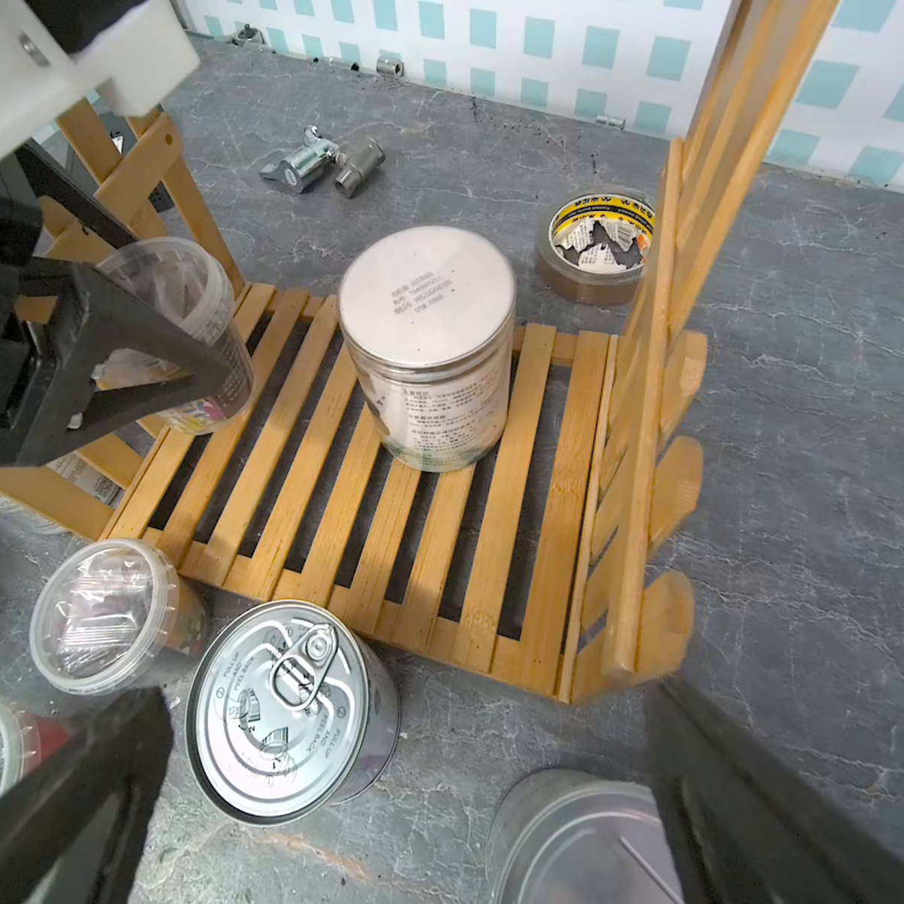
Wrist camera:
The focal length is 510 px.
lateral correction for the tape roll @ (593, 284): Right
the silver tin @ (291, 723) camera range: 7.9 in
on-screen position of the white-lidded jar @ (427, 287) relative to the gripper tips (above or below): Above
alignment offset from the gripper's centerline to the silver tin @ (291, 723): 1.8 in left, 3.8 in down
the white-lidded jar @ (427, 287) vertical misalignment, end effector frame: 1.5 in up
